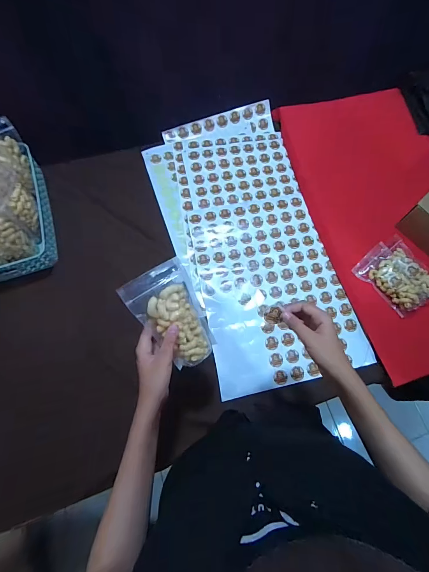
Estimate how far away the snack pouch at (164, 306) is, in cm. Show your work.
Endpoints: (145, 272), (198, 364)
Actual span ≈ 16.5 cm
Span in pixels = √((198 − 145)² + (364 − 272)²) = 106 px
Focal length ≈ 290 px
Distance from the camera = focal length × actual span ÷ span in pixels = 290 × 16.5 ÷ 106 = 45.1 cm
